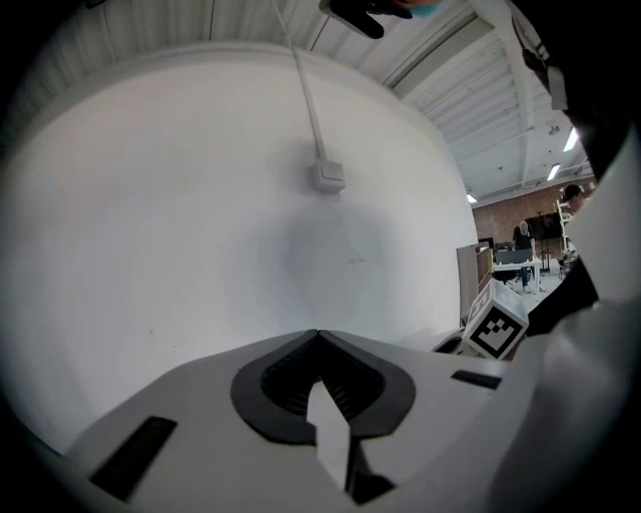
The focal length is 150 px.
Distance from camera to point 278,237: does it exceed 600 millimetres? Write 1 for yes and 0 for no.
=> 0
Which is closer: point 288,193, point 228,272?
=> I'd say point 228,272.
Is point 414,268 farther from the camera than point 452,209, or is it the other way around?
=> That's point 452,209.
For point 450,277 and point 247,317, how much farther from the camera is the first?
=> 442 millimetres.
